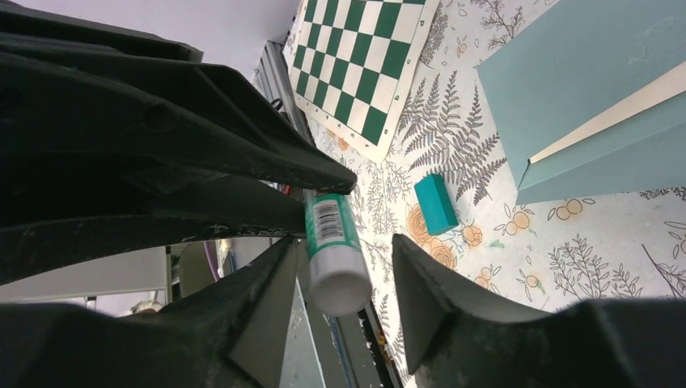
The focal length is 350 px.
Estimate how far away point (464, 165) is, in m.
0.295
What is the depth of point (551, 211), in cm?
23.4
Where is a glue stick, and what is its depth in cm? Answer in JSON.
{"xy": [339, 274], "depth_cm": 10.5}
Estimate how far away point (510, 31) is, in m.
0.264
